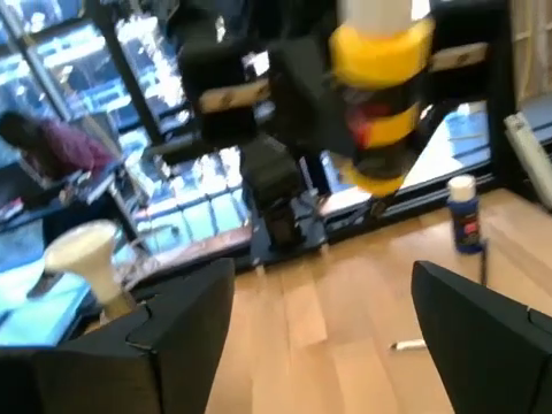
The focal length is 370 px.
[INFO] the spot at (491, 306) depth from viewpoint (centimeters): 7.3
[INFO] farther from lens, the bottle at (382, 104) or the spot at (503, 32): spot at (503, 32)
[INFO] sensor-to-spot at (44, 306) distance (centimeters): 266.9
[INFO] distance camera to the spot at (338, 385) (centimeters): 36.5
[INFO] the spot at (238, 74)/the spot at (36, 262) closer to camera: spot at (238, 74)
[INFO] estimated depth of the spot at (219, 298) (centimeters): 8.9
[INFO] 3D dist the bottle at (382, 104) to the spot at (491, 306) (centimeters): 8.9
